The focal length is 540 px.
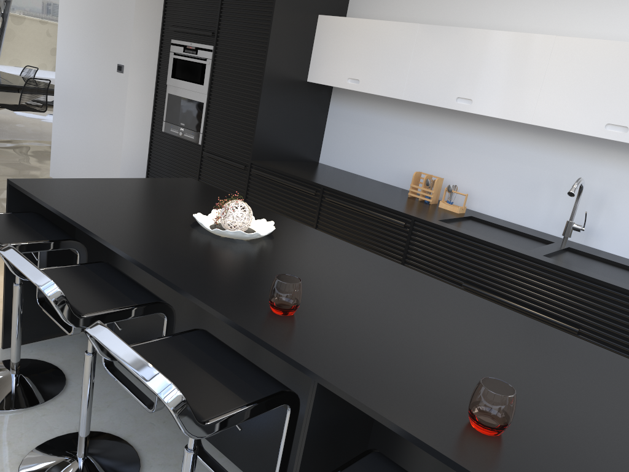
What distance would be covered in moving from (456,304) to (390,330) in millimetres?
434

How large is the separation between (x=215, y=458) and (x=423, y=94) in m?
2.69

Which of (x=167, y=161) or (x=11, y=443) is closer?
(x=11, y=443)

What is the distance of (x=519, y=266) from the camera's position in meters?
2.95

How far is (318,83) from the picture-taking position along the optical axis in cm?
435

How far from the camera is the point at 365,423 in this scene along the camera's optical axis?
1575 millimetres

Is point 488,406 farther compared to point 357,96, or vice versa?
point 357,96

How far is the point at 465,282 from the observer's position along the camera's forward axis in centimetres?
317

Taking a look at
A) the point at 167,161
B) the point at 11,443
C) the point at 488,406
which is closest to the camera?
the point at 488,406

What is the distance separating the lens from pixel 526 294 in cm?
294

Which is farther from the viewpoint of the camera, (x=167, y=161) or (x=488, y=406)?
(x=167, y=161)

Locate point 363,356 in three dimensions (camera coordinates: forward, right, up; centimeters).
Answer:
(144, 13, -32)

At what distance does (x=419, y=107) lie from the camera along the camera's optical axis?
416cm

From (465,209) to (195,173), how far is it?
2.32 metres

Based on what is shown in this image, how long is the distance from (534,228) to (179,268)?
8.85 feet

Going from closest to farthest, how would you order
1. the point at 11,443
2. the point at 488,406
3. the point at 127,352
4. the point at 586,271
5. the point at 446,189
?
the point at 488,406
the point at 127,352
the point at 11,443
the point at 586,271
the point at 446,189

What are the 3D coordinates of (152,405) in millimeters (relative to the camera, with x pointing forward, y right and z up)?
(1986, -590, -617)

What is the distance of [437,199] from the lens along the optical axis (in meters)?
3.92

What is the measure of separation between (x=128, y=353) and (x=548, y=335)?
4.43 ft

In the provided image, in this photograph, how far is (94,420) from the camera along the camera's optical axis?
2299mm

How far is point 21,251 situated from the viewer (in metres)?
2.06

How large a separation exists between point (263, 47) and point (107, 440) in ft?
9.75

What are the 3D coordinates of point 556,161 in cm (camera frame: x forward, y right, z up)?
(355, 157, 49)
